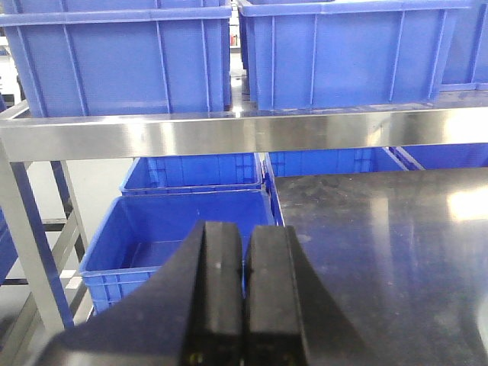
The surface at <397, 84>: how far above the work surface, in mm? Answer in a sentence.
The surface at <397, 84> is 122 mm above the work surface.
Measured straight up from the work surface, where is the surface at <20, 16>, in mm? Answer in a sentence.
Relative to the work surface, the height of the surface at <20, 16> is 263 mm.
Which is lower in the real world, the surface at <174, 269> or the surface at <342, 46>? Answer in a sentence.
Of the surface at <174, 269> and the surface at <342, 46>, the surface at <342, 46> is lower.
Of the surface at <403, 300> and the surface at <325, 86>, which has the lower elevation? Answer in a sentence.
The one that's lower is the surface at <403, 300>.
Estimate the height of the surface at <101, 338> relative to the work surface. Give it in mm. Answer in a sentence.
The surface at <101, 338> is 238 mm above the work surface.
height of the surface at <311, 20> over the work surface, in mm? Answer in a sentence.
Relative to the work surface, the height of the surface at <311, 20> is 232 mm.
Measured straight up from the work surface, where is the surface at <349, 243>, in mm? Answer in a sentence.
The surface at <349, 243> is 0 mm above the work surface.
